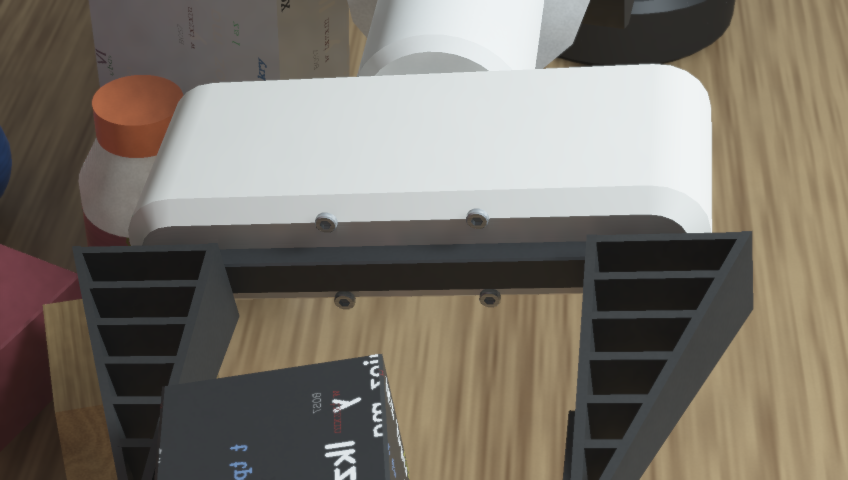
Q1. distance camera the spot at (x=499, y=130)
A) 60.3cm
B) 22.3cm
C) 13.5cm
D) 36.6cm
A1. D)

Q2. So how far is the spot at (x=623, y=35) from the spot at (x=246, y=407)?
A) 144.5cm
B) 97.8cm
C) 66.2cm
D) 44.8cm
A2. D)

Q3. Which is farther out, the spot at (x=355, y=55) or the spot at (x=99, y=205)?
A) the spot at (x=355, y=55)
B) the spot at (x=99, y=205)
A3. A)

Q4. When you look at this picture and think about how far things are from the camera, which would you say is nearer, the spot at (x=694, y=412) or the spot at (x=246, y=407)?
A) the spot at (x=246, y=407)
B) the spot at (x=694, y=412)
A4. A)

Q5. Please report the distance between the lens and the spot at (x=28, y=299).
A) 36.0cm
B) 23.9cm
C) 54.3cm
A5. C)

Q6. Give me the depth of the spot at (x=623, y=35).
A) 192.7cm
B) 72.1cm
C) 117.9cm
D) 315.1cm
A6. B)

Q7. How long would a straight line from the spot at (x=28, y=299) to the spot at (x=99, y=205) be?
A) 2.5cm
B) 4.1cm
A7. B)

